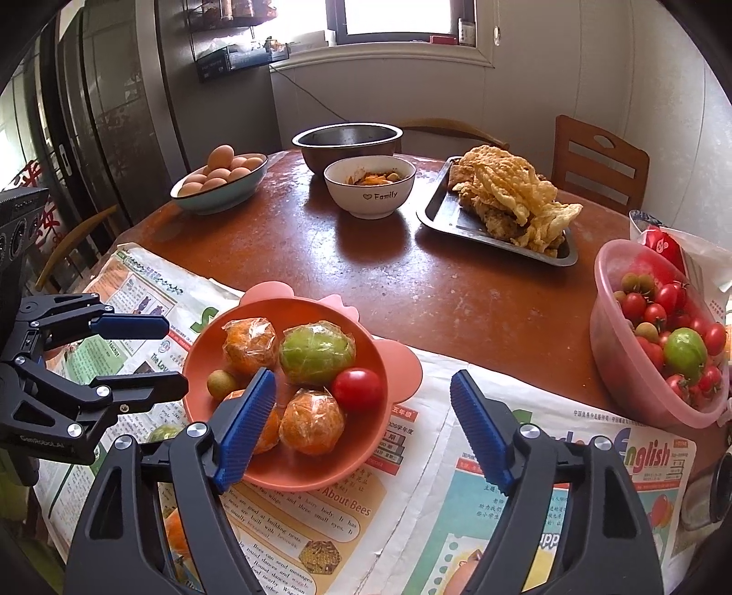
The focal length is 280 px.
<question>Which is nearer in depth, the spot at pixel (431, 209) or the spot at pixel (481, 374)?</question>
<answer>The closer one is the spot at pixel (481, 374).</answer>
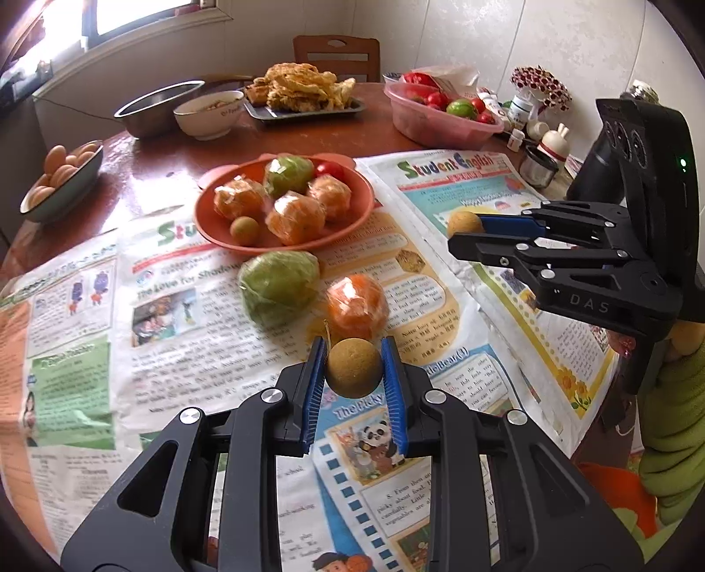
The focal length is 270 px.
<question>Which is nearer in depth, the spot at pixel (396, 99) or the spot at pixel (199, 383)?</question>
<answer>The closer one is the spot at pixel (199, 383).</answer>
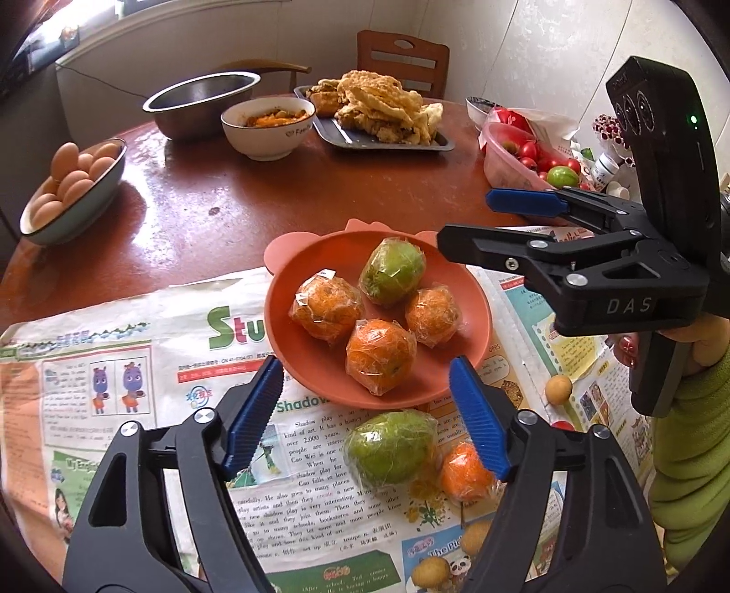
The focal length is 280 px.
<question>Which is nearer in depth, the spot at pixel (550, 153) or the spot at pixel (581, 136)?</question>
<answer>The closer one is the spot at pixel (550, 153).</answer>
